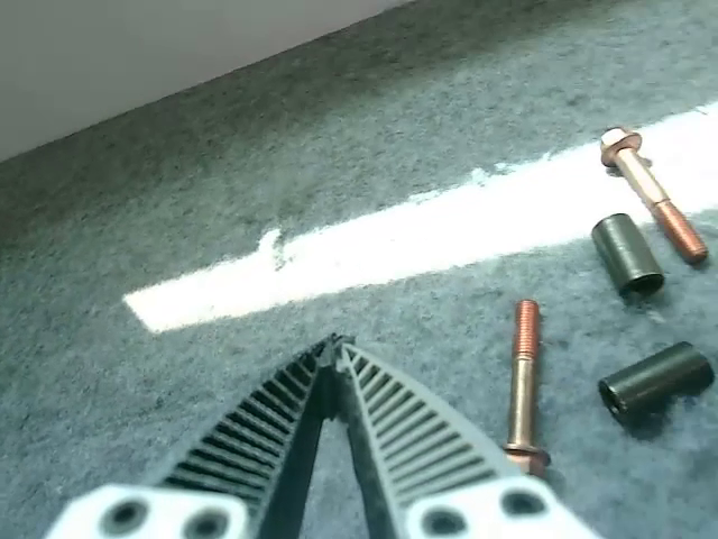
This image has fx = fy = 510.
[request] What's the range from the camera to the bolt at (x=524, y=383)? I need it in centimeters. Digits only.
[reply] 19.5
[request] What's the range from the camera to point (x=122, y=43)? I need it in centimeters. Digits only.
[reply] 40.0
[request] What's the range from the camera to point (x=482, y=449)? I need it in centimeters. Digits only.
[reply] 8.8
[request] What's the range from the camera to point (x=458, y=166)? I need it in centimeters. Digits only.
[reply] 28.1
[request] What's the range from the camera to point (x=624, y=420)? I need it in centimeters. Digits only.
[reply] 18.5
[request] What's the range from the camera to point (x=98, y=249)? I need it in centimeters. Digits only.
[reply] 34.2
[request] Give me the direct distance from point (x=624, y=420) to point (x=458, y=166). I need it in centimeters. Digits only.
[reply] 15.3
[request] Next, the distance between point (x=706, y=71) and the bolt at (x=524, y=383). I need it in centimeters. Digits only.
[reply] 20.1
